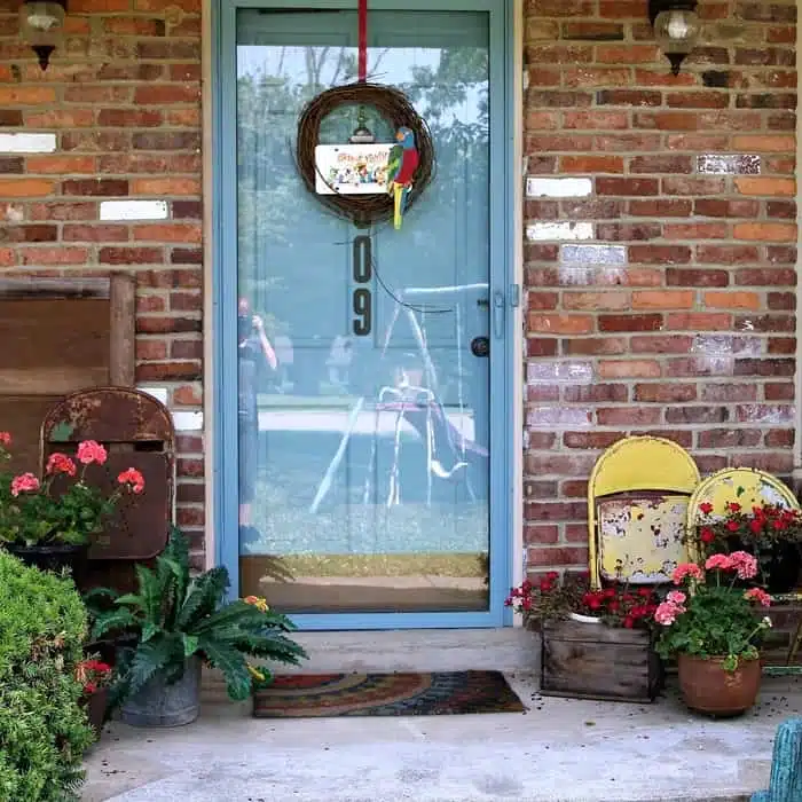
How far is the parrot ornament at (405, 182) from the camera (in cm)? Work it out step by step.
Opposite edges: (415, 135), (393, 225)
Actual size ≈ 35.1 cm
Size in the image = √((415 − 393)² + (225 − 135)²) = 93 px
Focal length ≈ 1240 px
Distance from the camera = focal length × actual size ÷ size in the image = 1240 × 35.1 ÷ 93 = 468.0 cm
